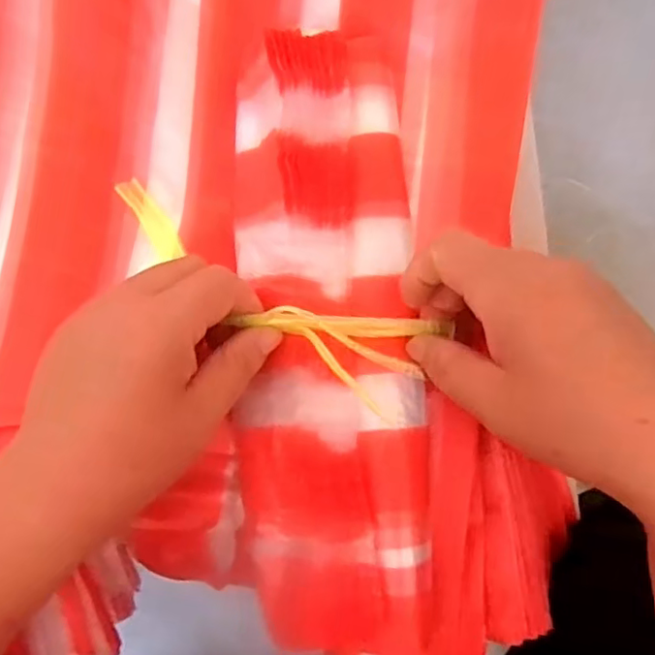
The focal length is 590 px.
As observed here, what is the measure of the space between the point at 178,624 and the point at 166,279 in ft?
2.165

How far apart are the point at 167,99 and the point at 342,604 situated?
0.930 feet

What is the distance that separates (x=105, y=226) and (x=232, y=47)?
0.125 m

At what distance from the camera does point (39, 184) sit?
326 millimetres

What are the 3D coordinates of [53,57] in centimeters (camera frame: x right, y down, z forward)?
(-15.5, -15.3, 33.1)

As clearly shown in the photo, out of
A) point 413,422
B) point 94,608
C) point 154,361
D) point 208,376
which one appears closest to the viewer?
point 154,361

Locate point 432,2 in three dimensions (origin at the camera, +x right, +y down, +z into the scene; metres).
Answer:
(0.060, -0.185, 0.338)

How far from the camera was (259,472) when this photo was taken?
291 mm

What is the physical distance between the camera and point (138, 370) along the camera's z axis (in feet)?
0.750

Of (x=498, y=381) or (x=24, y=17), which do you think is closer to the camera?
(x=498, y=381)

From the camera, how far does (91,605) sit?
0.321 meters

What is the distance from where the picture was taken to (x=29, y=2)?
0.328m

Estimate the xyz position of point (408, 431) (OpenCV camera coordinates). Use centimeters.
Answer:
(4.0, 5.2, 29.2)

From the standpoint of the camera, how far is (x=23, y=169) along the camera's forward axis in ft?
1.073

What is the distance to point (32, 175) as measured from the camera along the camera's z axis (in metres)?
0.327

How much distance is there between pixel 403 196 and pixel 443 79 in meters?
0.084

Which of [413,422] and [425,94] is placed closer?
[413,422]

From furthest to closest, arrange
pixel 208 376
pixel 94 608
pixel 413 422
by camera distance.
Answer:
pixel 94 608, pixel 413 422, pixel 208 376

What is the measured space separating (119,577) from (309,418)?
174mm

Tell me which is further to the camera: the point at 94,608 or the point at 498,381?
the point at 94,608

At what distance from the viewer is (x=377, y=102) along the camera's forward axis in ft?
1.020

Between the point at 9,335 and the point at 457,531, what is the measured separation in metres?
0.256

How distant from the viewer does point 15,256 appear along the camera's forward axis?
0.320m
